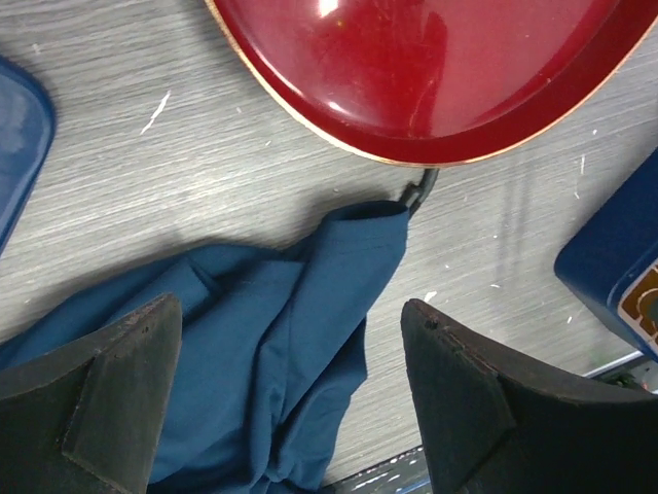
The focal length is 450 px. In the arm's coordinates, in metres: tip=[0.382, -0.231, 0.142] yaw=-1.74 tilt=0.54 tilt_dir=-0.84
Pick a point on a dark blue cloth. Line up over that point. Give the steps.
Dark blue cloth: at (270, 367)
Where the gripper would land: (218, 191)
Offset right in the image ≈ 0.019 m
Offset up in the image ≈ -0.111 m
Image right, in the arm's axes = (cos(yaw), sin(yaw)) = (cos(-1.74), sin(-1.74)) = (-0.168, -0.986)
Image up, in the arm's axes = (-sin(yaw), cos(yaw)) = (0.986, -0.168)
Move = offset right · image right + offset up · image up = 0.019 · (-0.168, -0.986) + (-0.111) · (0.986, -0.168) = (-0.113, 0.000) m
New position = tip + move = (0.382, -0.231) + (-0.113, 0.000) = (0.269, -0.231) m
Distance to move = √((-0.113)² + 0.000²) = 0.113 m
Lined up before moving (within 0.02 m)? 0.113 ≥ 0.02, so no
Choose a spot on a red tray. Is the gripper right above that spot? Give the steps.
Red tray: at (426, 81)
Where the gripper would land: (218, 191)
Offset right in the image ≈ 0.125 m
Offset up in the image ≈ 0.055 m
Image right, in the arm's axes = (cos(yaw), sin(yaw)) = (cos(-1.74), sin(-1.74)) = (-0.168, -0.986)
Image up, in the arm's axes = (-sin(yaw), cos(yaw)) = (0.986, -0.168)
Move = offset right · image right + offset up · image up = 0.125 · (-0.168, -0.986) + 0.055 · (0.986, -0.168) = (0.033, -0.132) m
New position = tip + move = (0.382, -0.231) + (0.033, -0.132) = (0.415, -0.363) m
Distance to move = √(0.033² + (-0.132)²) = 0.136 m
Lined up (within 0.02 m)? 0.136 ≥ 0.02, so no
